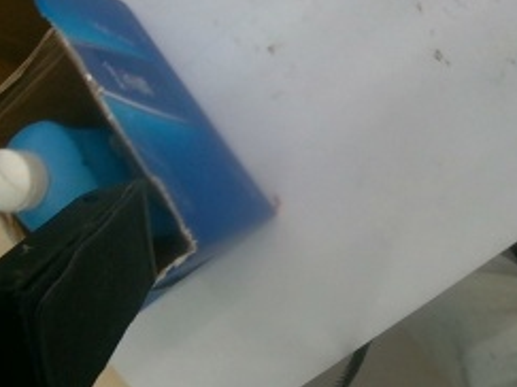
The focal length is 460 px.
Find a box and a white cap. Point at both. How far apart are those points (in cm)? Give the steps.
Box: at (90, 77), depth: about 26.4 cm
White cap: at (5, 171), depth: about 23.0 cm
Difference across the image: about 6.0 cm
Depth difference = 26.4 - 23.0 = 3.4 cm
Distance = sqrt(difference across the image^2 + depth difference^2) = sqrt(6.0^2 + 3.4^2) = 6.9 cm
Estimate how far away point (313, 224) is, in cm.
40.6
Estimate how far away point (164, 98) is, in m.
0.352
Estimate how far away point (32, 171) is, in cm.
23.9
